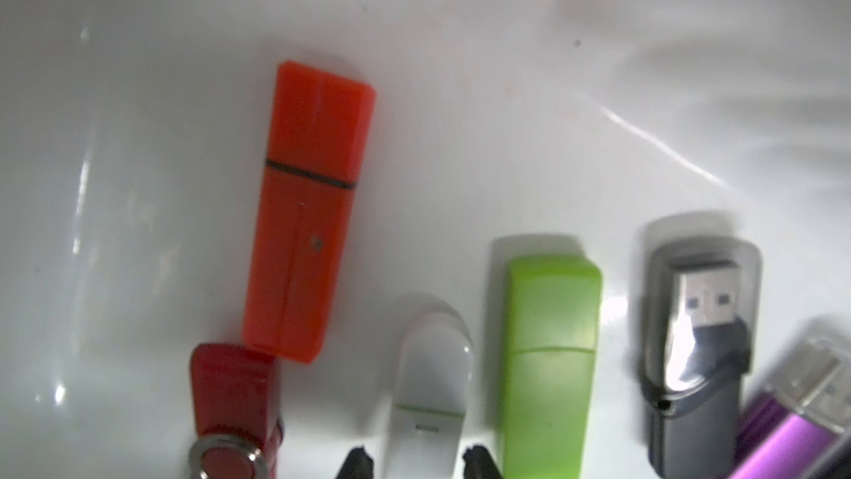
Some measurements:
the red usb flash drive located at [322, 107] width estimate ... 1.6 cm
the red usb flash drive located at [322, 107] depth estimate ... 7.2 cm
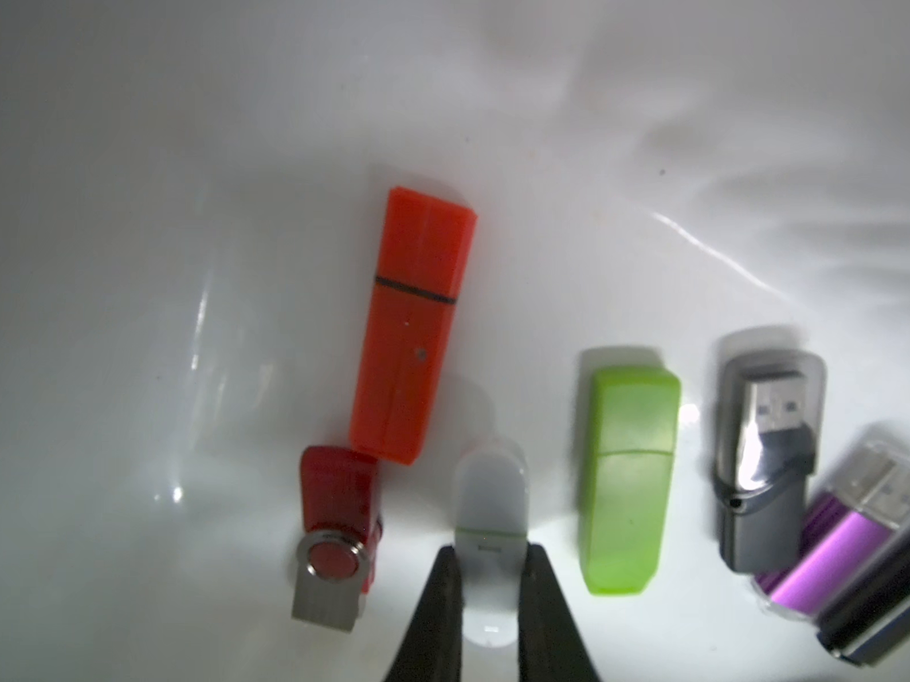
the green flash drive located at [635, 394] depth estimate ... 8.5 cm
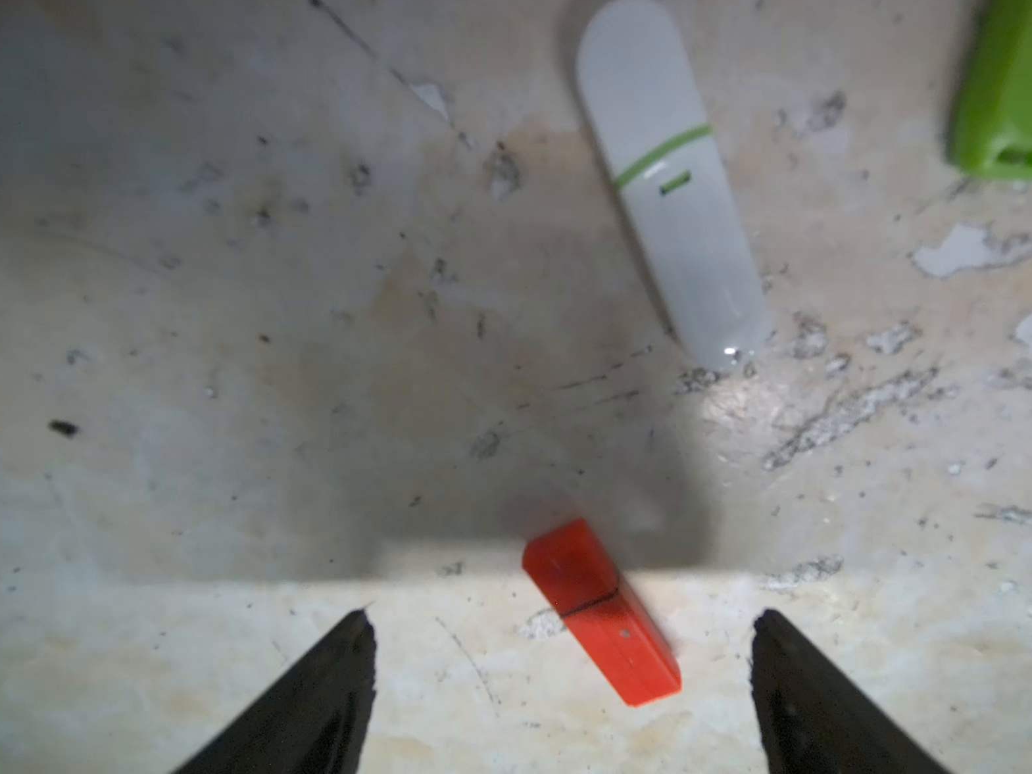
the red flash drive located at [567, 564] depth estimate ... 10.3 cm
